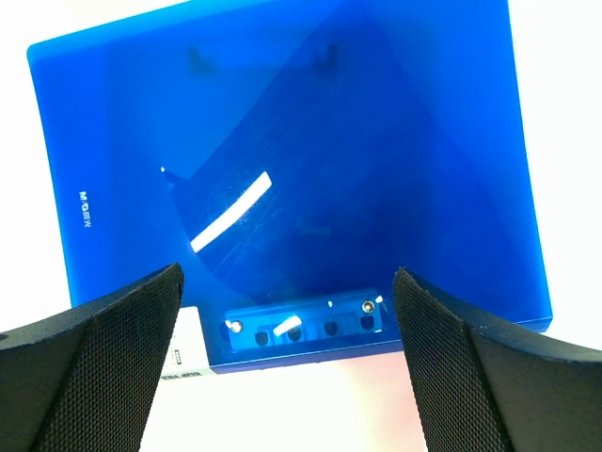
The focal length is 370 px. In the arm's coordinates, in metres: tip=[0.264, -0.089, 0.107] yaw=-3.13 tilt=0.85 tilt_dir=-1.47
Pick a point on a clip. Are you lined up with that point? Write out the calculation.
Clip: pixel (301, 325)
Spot straight below the gripper: (304, 250)
Error right in the image ≈ -0.002 m
Error up in the image ≈ -0.049 m
Image right, in the arm's axes = (cos(yaw), sin(yaw)) = (cos(-3.13), sin(-3.13)) = (-1.000, -0.012)
Image up, in the arm's axes = (-sin(yaw), cos(yaw)) = (0.012, -1.000)
Move = error right * image right + error up * image up = -0.002 * (-1.000, -0.012) + (-0.049) * (0.012, -1.000) = (0.001, 0.049) m
Target = tip + move = (0.264, -0.089) + (0.001, 0.049) = (0.265, -0.040) m
Distance to move = sqrt(0.001^2 + 0.049^2) = 0.049 m
Lined up (within 0.02 m)? 0.049 >= 0.02, so no
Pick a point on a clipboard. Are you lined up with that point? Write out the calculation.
Clipboard: pixel (292, 160)
Spot straight below the gripper: (304, 250)
Error right in the image ≈ -0.009 m
Error up in the image ≈ 0.057 m
Image right, in the arm's axes = (cos(yaw), sin(yaw)) = (cos(-3.13), sin(-3.13)) = (-1.000, -0.012)
Image up, in the arm's axes = (-sin(yaw), cos(yaw)) = (0.012, -1.000)
Move = error right * image right + error up * image up = -0.009 * (-1.000, -0.012) + 0.057 * (0.012, -1.000) = (0.010, -0.057) m
Target = tip + move = (0.264, -0.089) + (0.010, -0.057) = (0.274, -0.146) m
Distance to move = sqrt(0.010^2 + (-0.057)^2) = 0.058 m
Lined up (within 0.02 m)? 0.058 >= 0.02, so no
